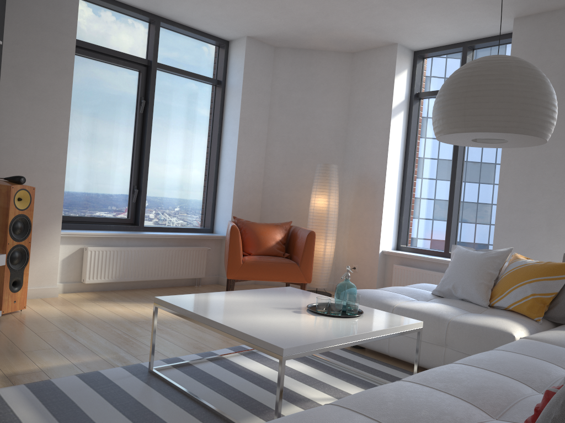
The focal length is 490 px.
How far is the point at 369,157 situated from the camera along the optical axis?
5.84m

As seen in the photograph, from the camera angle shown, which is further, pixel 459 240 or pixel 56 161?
pixel 459 240

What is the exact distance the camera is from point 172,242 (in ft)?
18.1

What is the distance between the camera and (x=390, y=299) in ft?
11.5

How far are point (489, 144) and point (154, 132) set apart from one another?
3953 mm

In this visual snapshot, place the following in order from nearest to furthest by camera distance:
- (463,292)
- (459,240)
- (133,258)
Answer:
(463,292) < (133,258) < (459,240)

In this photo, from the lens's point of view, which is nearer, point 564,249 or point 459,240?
point 564,249

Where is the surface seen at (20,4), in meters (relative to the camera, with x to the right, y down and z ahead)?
(-2.23, -1.76, 4.17)

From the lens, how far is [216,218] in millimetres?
6088

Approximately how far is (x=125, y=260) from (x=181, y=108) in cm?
195

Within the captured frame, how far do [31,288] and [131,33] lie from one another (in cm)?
287

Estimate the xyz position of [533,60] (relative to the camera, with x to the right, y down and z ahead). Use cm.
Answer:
(232, -140, 453)

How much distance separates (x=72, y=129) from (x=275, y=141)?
2.36m

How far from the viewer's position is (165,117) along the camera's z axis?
18.7 feet

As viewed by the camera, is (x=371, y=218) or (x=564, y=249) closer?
(x=564, y=249)

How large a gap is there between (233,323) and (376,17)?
3.79m

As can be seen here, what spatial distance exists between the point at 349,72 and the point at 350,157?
107 cm

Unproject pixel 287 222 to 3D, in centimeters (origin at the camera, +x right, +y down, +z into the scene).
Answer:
(6, 13, 549)

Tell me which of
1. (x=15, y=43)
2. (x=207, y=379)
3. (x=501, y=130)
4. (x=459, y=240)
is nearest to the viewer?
(x=501, y=130)

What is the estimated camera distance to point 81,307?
4.25 meters

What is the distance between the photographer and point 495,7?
14.7 feet

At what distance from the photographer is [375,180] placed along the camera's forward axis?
18.9 feet

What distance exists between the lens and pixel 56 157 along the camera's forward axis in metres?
4.46
